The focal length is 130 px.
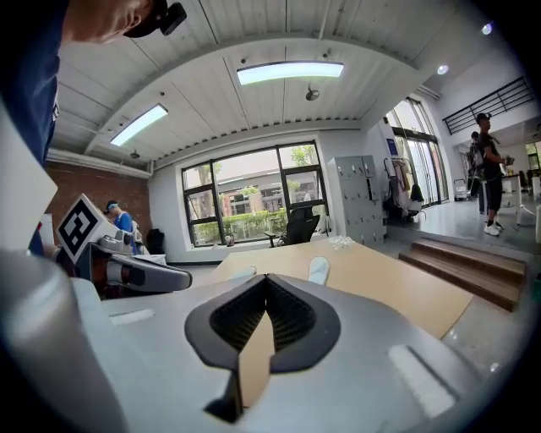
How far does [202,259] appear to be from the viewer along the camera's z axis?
2.669 metres

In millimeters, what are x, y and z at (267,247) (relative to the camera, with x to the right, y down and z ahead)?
(-2, 744, 2585)

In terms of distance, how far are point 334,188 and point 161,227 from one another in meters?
4.097

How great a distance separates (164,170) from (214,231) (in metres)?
2.080

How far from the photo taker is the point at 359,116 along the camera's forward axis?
206.8 cm

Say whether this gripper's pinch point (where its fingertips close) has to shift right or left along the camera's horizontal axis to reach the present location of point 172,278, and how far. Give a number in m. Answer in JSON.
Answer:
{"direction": "left", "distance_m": 0.092}

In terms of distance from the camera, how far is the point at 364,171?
6.415 ft

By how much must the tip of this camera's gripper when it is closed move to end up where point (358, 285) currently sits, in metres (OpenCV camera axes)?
(0.341, 0.218, 0.262)

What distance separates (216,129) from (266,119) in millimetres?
1009

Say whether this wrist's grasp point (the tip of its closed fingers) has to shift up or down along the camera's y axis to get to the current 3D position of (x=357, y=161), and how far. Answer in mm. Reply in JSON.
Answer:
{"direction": "up", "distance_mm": 969}

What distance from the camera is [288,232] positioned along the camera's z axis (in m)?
1.409

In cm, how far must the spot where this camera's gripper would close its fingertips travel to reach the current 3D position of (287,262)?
67.4

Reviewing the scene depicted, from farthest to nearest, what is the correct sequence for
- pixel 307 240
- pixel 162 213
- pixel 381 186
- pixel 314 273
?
pixel 162 213, pixel 381 186, pixel 307 240, pixel 314 273

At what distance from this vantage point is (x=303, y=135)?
2436 mm

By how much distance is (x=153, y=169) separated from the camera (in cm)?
257.1

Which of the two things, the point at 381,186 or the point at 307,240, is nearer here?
the point at 307,240

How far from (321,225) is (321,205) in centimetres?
46.9

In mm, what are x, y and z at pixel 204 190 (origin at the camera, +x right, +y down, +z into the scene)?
(-1552, -512, 2903)

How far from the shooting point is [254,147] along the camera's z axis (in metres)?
2.696

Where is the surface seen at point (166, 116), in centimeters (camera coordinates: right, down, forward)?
(-159.5, -151.3, 140.5)

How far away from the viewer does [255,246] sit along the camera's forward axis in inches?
102.26

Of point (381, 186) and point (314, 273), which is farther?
point (381, 186)

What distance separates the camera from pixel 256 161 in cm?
283.1

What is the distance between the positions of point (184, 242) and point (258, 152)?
9.037ft

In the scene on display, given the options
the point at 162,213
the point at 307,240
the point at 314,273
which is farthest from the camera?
the point at 162,213

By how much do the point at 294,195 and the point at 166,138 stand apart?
9.756ft
